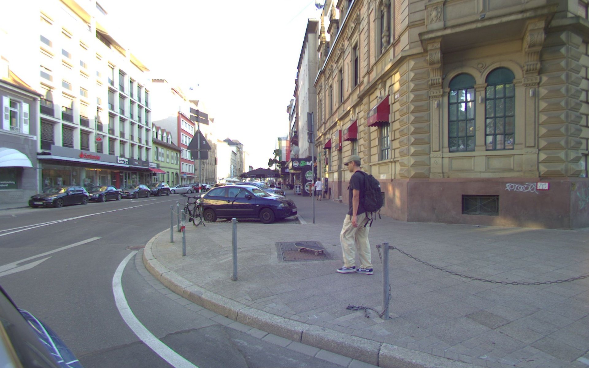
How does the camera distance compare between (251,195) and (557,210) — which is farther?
(251,195)

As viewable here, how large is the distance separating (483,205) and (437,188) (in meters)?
1.26

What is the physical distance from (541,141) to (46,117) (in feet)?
107

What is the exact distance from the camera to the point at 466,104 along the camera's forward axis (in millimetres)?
8836

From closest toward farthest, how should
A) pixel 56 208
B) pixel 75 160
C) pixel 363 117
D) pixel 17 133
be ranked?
pixel 363 117 < pixel 56 208 < pixel 17 133 < pixel 75 160

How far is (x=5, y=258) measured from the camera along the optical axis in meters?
6.68

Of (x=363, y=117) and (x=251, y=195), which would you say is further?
(x=363, y=117)

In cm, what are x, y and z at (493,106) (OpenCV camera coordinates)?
(570, -209, 856)

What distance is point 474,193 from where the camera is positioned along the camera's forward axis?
855 cm

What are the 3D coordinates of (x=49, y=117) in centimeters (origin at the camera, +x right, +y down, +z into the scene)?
(-2052, -543, 2615)

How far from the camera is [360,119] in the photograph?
14.9m

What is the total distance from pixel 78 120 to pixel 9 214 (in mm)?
16488

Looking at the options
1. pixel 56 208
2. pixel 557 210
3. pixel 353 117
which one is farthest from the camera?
pixel 56 208

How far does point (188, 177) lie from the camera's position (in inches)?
2664

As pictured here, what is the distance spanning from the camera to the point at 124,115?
133ft

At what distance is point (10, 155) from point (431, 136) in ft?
86.1

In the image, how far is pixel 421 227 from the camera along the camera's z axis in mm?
8558

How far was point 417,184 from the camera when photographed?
931 cm

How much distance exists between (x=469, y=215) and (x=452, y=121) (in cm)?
266

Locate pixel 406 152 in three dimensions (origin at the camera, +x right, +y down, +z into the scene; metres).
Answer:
(3.65, -0.93, 9.55)

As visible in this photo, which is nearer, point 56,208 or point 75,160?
point 56,208

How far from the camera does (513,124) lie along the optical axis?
825cm

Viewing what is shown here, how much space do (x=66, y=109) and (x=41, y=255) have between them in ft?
92.9
